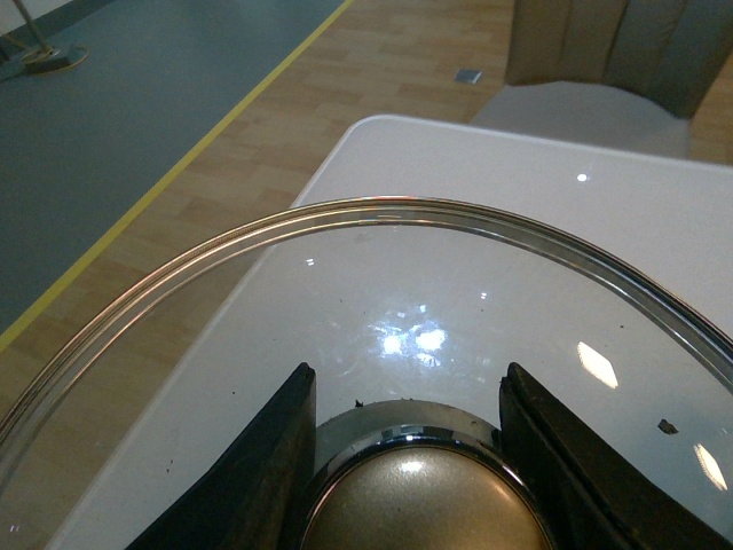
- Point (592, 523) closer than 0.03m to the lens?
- No
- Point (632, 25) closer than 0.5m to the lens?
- No
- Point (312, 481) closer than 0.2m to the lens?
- Yes
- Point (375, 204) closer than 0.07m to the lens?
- No
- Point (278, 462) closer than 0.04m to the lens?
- No
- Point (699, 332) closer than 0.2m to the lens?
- Yes
